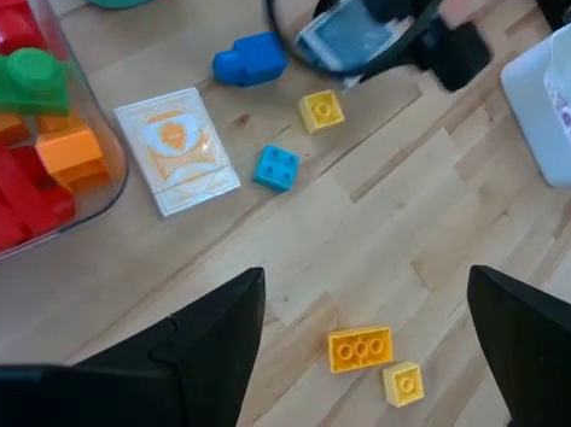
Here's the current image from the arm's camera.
**Question:** To slide the small yellow block at 321,112 toward the lime-green block at 15,83, which way do I push it, left or right, from the camera's view?
**Answer:** left

**Question:** Would a robot that believes the orange-printed card at 190,173 is further right than the lime-green block at 15,83 in this view be mistaken?
**Answer:** no

**Question:** Which direction, left or right as seen by the camera, moves the small yellow block at 321,112 horizontally farther from the orange-printed card at 190,173?
**Answer:** right

**Question:** Which sideways error, right or left from the camera's view, does the orange block at 69,148 have when the gripper is the reference?
**Answer:** left

